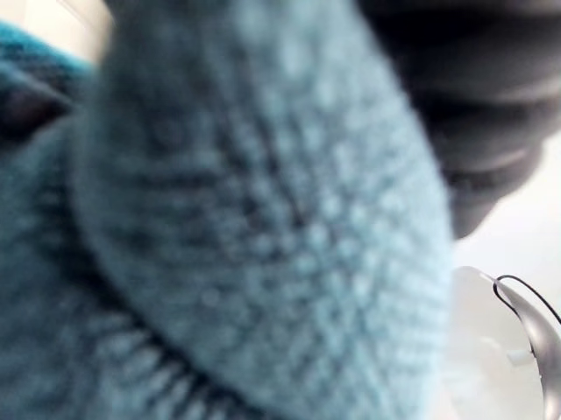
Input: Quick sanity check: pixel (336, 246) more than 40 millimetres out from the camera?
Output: yes
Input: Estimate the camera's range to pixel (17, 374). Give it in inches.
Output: approx. 1.1 inches
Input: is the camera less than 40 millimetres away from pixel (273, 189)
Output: no
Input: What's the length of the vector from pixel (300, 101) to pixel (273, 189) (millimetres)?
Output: approx. 23 millimetres
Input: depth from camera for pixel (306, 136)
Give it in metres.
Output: approx. 0.068 metres
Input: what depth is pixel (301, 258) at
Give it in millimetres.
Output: approx. 72 millimetres
